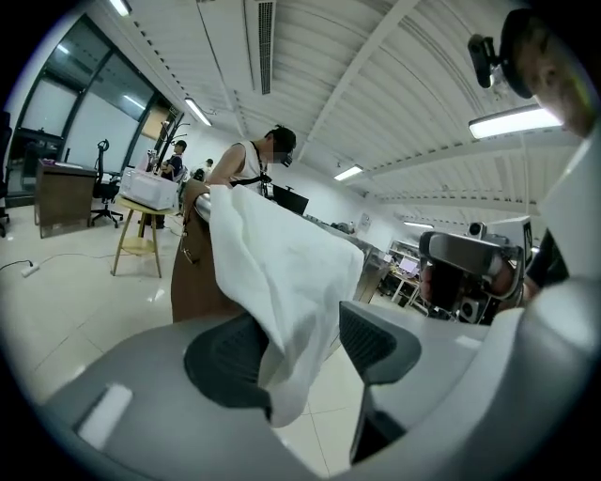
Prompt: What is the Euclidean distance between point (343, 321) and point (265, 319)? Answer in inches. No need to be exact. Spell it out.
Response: two inches

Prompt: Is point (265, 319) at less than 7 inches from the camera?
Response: yes

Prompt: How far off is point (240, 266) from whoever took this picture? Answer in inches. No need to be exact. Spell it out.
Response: three inches

